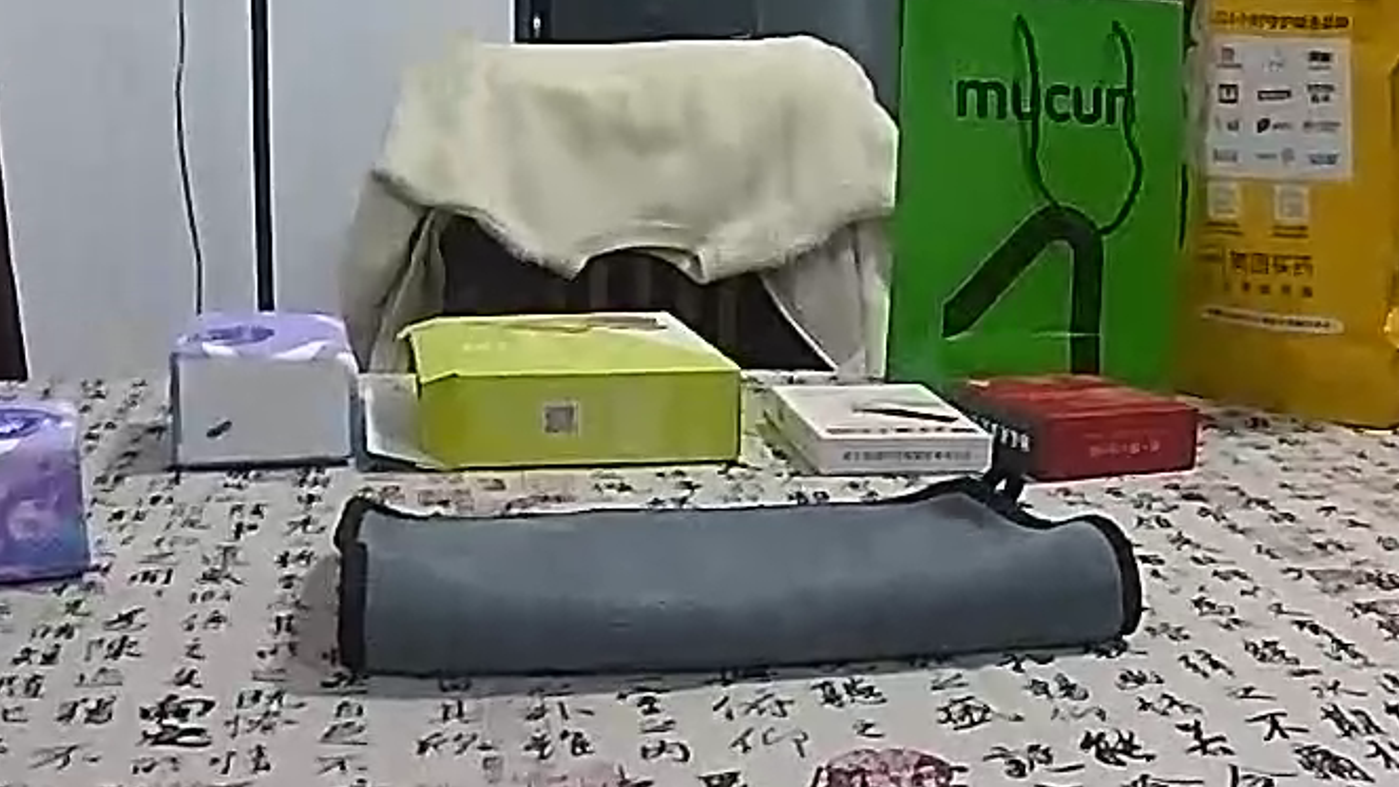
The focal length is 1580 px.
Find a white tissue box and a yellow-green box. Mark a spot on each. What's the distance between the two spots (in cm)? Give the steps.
White tissue box: pixel (256, 385), depth ≈ 83.9 cm
Yellow-green box: pixel (503, 385), depth ≈ 83.9 cm
Gap across the image ≈ 13.3 cm
Depth gap = 83.9 − 83.9 = 0.0 cm
Distance = √(gap across the image² + depth gap²) = √(13.3² + 0.0²) = 13.3 cm
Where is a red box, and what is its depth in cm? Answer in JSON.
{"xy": [1066, 431], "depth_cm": 81.9}
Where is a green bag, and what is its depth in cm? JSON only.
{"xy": [1043, 108], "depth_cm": 94.2}
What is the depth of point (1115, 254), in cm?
97.1
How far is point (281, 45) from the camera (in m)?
2.258
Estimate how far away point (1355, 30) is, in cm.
90.0
